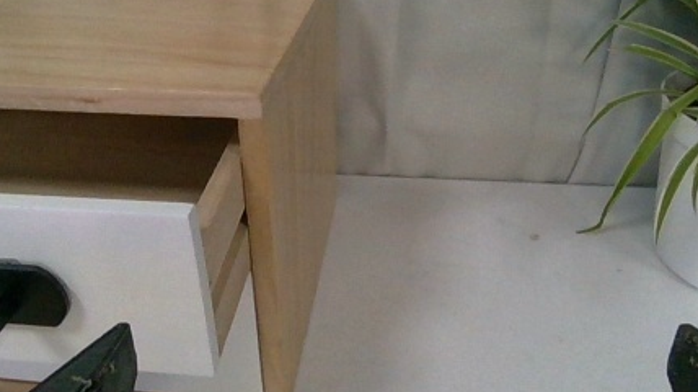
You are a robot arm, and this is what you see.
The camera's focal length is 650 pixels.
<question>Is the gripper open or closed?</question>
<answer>The gripper is open.</answer>
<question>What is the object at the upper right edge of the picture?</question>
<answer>It is a potted plant with long, narrow green leaves.</answer>
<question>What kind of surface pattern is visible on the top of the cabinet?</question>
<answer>A light wood grain</answer>
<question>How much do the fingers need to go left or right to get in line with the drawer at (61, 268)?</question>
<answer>Left: 11.0 centimetres</answer>
